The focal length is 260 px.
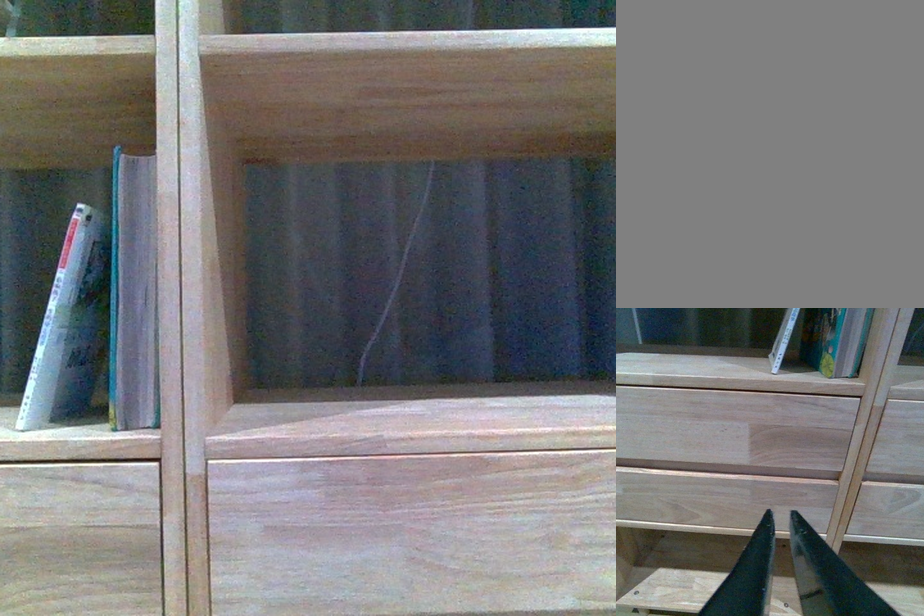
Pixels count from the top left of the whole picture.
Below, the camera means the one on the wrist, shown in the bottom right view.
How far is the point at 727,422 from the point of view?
40.3 cm

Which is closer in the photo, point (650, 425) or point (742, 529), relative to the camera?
point (650, 425)

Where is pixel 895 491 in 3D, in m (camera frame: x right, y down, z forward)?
(0.227, 0.054, 0.475)

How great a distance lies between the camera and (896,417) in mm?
398

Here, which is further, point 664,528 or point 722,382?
point 664,528

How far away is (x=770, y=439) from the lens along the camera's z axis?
1.376 ft

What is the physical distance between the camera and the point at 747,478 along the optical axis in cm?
46.4

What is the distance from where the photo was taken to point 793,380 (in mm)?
376

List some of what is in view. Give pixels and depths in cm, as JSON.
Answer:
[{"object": "teal book", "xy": [834, 340], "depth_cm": 38.3}, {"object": "drawers", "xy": [702, 501], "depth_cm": 49.6}, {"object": "paperback", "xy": [783, 340], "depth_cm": 38.2}]

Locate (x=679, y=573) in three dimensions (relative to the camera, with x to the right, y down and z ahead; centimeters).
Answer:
(-29.5, 36.2, 80.9)

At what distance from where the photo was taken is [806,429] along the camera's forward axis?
0.41 metres

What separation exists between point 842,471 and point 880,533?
0.18 metres

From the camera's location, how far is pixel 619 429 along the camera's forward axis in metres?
0.41

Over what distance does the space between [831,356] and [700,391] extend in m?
0.20

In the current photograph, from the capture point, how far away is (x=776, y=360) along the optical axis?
391mm

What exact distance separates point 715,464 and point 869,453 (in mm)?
264

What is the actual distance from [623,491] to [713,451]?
21.5 centimetres

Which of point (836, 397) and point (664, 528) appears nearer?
point (836, 397)
